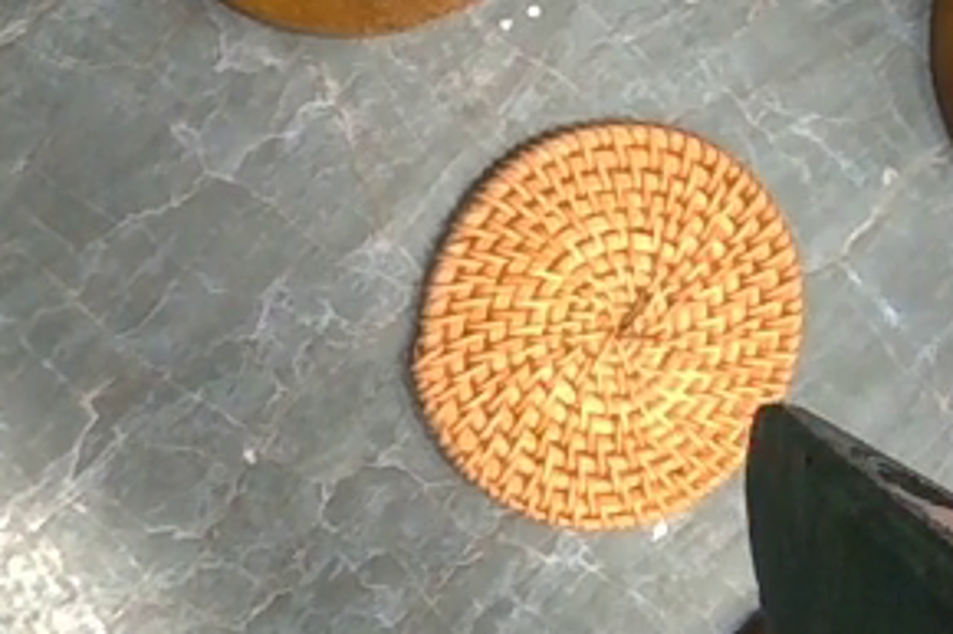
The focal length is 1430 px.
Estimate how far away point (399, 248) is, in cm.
33.0
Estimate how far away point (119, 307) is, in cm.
31.7
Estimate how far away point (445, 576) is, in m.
0.34
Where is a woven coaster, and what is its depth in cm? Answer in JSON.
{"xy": [609, 303], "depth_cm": 33.8}
